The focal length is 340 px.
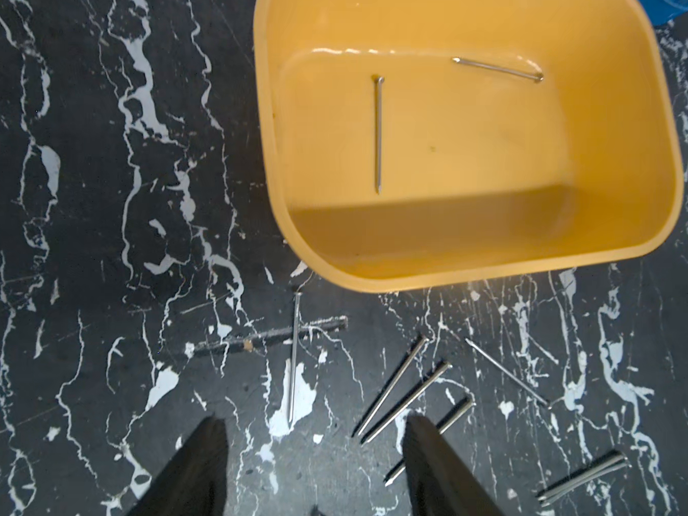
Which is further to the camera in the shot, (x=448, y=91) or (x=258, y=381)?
(x=448, y=91)

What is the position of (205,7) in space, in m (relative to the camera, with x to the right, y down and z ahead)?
(-0.087, -0.147, 0.202)

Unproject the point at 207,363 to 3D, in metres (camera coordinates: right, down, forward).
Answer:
(-0.077, 0.055, 0.189)

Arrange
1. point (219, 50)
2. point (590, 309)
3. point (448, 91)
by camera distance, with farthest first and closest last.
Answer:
1. point (590, 309)
2. point (448, 91)
3. point (219, 50)

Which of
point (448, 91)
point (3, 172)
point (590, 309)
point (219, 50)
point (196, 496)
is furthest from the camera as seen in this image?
point (590, 309)

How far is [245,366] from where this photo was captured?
7.67 inches

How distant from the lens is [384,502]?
0.700ft

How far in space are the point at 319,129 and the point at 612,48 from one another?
0.634 feet

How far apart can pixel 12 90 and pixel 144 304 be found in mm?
130

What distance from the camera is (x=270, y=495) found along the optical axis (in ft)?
0.64

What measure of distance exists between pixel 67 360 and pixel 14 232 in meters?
0.07

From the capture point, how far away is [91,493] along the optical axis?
17.0cm

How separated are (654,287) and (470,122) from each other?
192 millimetres

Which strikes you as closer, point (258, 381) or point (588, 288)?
point (258, 381)

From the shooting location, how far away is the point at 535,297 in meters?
0.26

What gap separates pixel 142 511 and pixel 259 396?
0.456 feet

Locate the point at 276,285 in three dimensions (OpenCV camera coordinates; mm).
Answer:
(-41, 15, 203)

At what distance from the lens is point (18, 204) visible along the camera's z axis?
0.17 m

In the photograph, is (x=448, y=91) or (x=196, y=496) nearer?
(x=196, y=496)

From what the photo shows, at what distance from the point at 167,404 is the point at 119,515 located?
0.177 feet

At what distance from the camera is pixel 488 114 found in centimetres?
24.9

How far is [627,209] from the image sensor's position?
0.746ft

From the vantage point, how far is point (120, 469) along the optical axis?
174 millimetres
